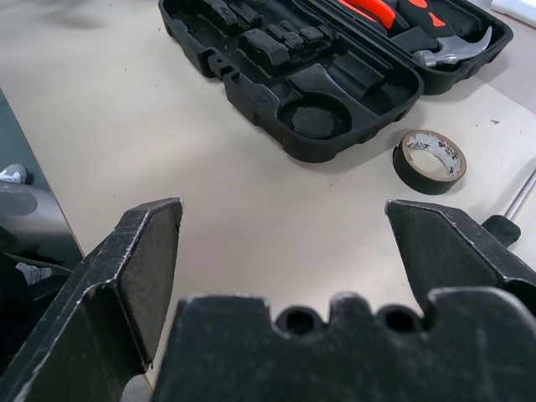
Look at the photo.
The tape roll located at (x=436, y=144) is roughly 4.8 centimetres across.
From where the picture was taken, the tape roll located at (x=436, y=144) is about 24.4 centimetres away.
